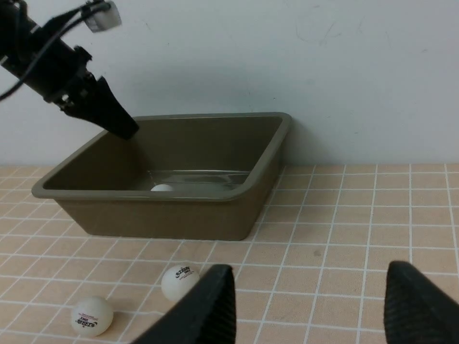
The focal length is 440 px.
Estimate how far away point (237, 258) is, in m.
0.53
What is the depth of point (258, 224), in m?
0.58
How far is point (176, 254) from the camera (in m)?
0.56
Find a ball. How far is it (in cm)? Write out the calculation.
Pixel: (93, 312)
Edges: (78, 303), (105, 330)
Size in pixels = sqrt((105 - 78)**2 + (330 - 303)**2) = 38 px
Actual size ~ 4.0 cm
Depth = focal length * actual size / size in pixels = 440 * 4.0 / 38 = 46.3 cm
